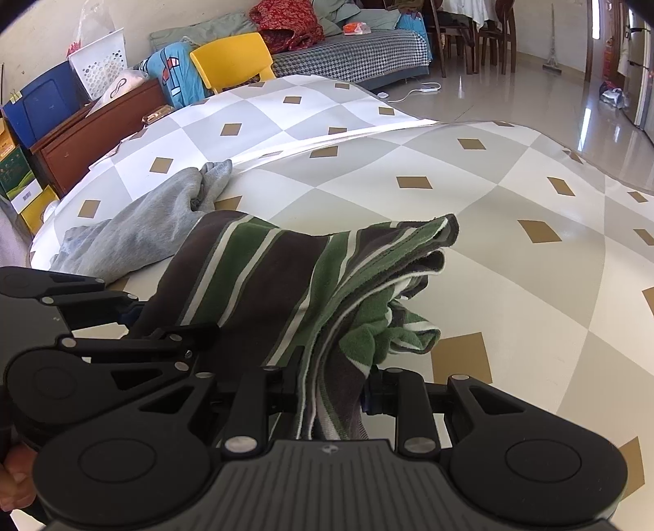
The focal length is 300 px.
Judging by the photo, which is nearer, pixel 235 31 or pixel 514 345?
pixel 514 345

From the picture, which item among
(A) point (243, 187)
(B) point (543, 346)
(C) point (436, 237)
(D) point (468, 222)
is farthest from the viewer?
(A) point (243, 187)

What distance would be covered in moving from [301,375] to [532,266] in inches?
9.90

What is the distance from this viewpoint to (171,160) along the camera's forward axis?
57.5 centimetres

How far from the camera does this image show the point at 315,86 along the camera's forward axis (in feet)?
2.484

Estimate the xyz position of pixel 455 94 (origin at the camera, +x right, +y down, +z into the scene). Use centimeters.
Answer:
(76.4, -114.3, 147.1)

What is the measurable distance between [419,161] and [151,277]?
0.401 metres

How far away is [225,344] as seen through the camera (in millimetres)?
184

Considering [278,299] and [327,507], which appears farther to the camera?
[278,299]

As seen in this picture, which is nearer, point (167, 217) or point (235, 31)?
point (167, 217)

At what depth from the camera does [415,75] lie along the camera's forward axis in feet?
5.271

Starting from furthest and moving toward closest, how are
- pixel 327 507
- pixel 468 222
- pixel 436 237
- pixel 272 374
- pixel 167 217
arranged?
pixel 167 217
pixel 468 222
pixel 436 237
pixel 272 374
pixel 327 507

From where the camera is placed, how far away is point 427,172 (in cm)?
39.4

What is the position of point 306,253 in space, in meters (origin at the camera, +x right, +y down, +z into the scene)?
(-0.015, -0.020, 0.199)

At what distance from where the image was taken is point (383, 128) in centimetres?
66.2

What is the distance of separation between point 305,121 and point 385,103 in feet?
0.868

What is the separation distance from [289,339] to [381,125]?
0.684 m

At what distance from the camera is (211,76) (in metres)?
0.711

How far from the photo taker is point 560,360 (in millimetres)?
181

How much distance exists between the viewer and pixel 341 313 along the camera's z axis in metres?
0.108

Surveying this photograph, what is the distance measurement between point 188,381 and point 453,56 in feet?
9.326

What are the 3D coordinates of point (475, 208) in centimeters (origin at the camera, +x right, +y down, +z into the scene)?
(16.6, -8.5, 31.0)

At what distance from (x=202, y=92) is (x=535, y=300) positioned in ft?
3.151
